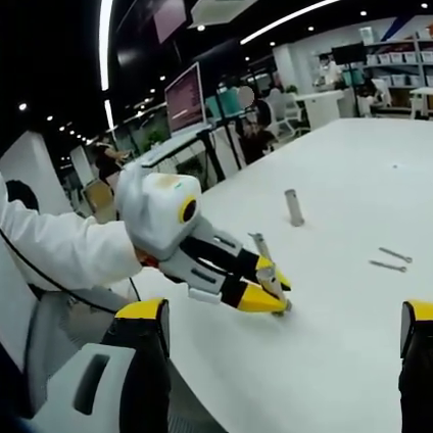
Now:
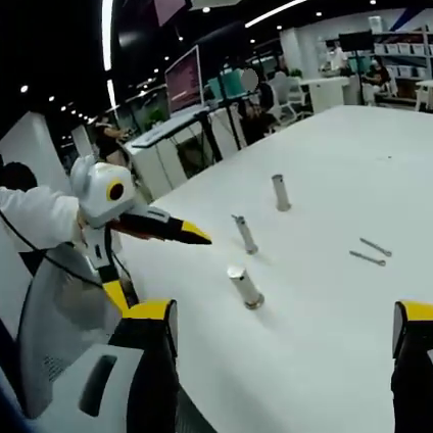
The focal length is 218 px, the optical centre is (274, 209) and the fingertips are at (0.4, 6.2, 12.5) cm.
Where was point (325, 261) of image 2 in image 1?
[346, 273]
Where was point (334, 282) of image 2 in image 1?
[358, 292]
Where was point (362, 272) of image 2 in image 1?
[383, 280]
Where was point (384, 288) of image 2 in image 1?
[407, 293]
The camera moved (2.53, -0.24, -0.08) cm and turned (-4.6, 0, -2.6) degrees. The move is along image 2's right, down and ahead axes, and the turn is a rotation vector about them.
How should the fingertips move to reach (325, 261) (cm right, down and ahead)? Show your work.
Same point in image 1: (346, 273)
Lens distortion: too large to triangulate
Depth by eye ≈ 27.7 cm
Right of the camera ≈ 6.7 cm
Down from the camera ≈ 7.0 cm
From the fingertips = (right, down, depth) - fingertips = (6.7, 7.0, 27.7) - (0.4, 6.2, 12.5) = (6.3, 0.8, 15.2) cm
Would closing now pinch that exact spot? no
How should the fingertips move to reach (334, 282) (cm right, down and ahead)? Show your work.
Same point in image 1: (358, 292)
Lens distortion: too large to triangulate
Depth by eye ≈ 24.7 cm
Right of the camera ≈ 7.3 cm
Down from the camera ≈ 8.9 cm
From the fingertips = (right, down, depth) - fingertips = (7.3, 8.9, 24.7) - (0.4, 6.2, 12.5) = (6.9, 2.7, 12.2) cm
Would closing now pinch that exact spot? no
